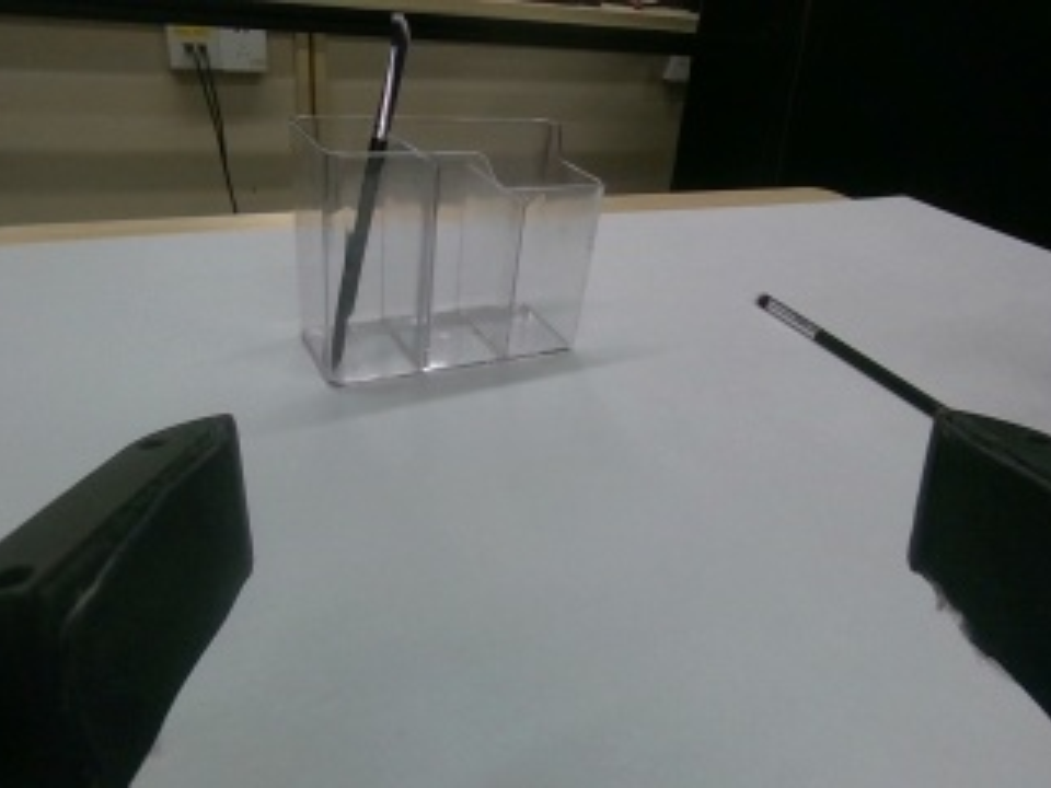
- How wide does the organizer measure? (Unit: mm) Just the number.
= 130
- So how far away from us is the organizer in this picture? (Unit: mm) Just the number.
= 293
